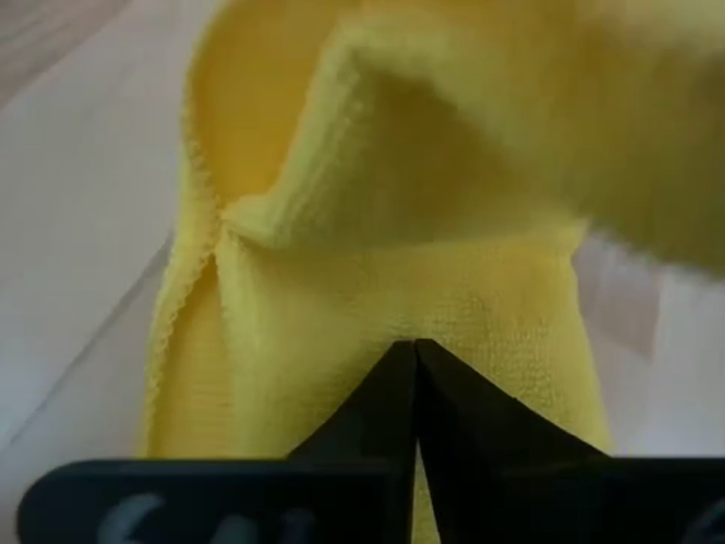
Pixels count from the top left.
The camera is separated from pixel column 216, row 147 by 0.11 metres.
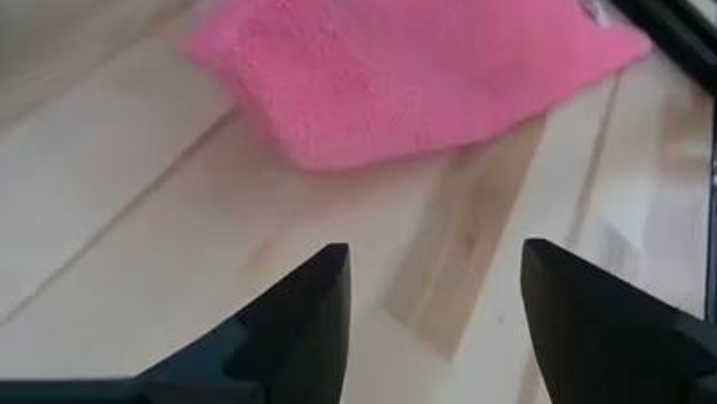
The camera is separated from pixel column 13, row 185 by 0.18 metres.
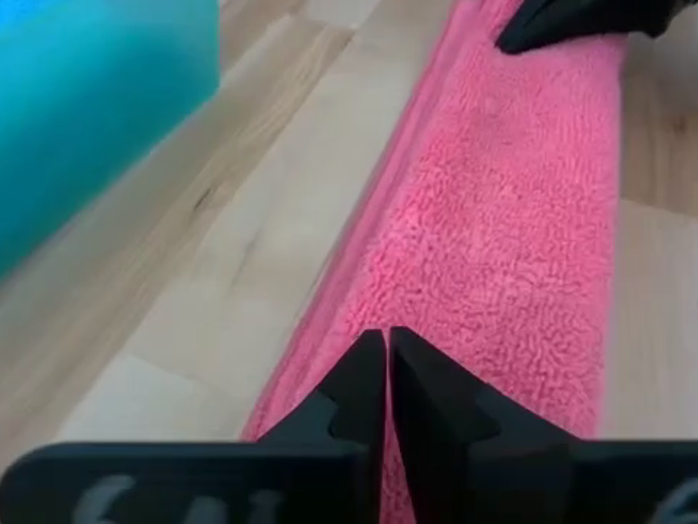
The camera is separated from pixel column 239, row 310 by 0.15 metres.
